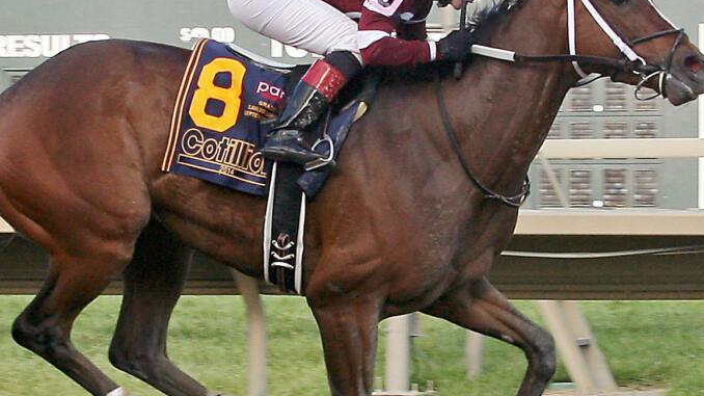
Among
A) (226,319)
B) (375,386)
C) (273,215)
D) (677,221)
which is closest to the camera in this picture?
(273,215)

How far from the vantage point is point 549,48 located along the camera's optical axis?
32.2ft

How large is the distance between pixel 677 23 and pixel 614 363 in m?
5.77

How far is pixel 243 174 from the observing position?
9.98 m

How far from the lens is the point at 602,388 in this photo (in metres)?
14.2

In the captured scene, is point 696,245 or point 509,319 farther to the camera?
point 696,245

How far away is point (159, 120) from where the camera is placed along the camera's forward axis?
10.2m

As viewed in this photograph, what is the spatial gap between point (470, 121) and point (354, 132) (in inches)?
14.9

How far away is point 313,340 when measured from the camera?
58.2 feet

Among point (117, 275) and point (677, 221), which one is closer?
point (117, 275)

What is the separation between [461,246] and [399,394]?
14.6 ft

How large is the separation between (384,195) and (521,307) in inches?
433

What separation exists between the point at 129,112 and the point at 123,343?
1.11 meters

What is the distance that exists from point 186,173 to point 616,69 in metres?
1.50

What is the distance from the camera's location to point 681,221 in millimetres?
12350

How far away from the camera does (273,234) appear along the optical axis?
9918mm

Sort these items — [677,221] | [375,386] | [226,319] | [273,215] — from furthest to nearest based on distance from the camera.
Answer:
[226,319]
[375,386]
[677,221]
[273,215]

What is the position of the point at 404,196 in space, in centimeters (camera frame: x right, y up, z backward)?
(17, 0, -964)

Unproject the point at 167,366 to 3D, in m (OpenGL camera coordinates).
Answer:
(-0.66, -0.60, -10.90)

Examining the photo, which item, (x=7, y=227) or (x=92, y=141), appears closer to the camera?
(x=92, y=141)

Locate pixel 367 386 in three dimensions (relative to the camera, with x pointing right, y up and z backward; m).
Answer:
(0.05, -0.60, -9.70)

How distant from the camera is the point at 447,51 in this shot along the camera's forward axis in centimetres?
994

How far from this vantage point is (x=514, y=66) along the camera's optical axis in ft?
32.4
